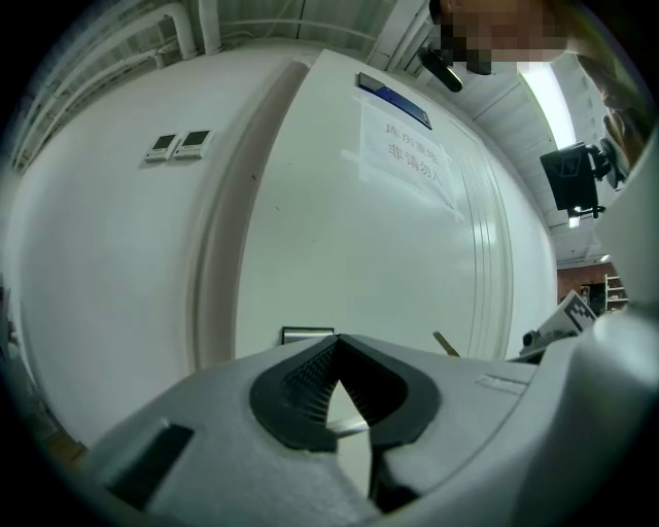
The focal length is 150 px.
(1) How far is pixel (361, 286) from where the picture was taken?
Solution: ~0.227 m.
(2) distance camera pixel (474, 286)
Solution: ~0.352 m.
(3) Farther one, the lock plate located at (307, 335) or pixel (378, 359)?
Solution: The lock plate located at (307, 335).
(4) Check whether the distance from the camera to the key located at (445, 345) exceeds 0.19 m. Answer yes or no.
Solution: Yes.
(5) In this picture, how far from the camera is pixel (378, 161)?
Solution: ~0.265 m.
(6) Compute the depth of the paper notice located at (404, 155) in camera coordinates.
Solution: ~0.295 m.
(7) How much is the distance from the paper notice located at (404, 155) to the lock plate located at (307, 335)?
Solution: ~0.407 m.
